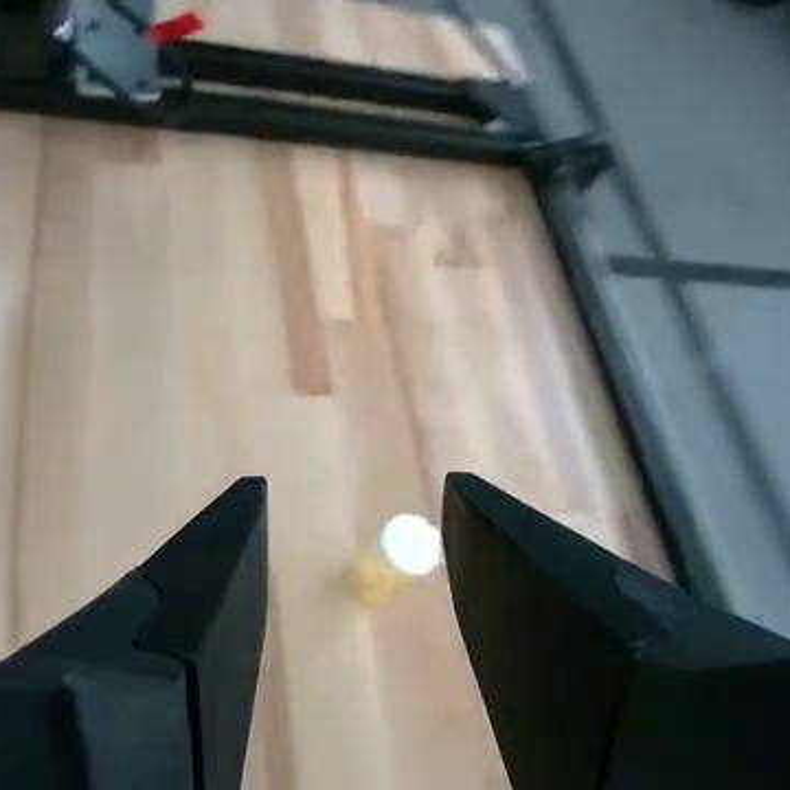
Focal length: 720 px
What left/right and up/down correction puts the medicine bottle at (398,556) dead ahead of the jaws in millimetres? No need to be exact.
right by 28; down by 116
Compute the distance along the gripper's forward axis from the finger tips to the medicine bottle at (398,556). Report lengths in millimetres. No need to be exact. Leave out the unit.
162
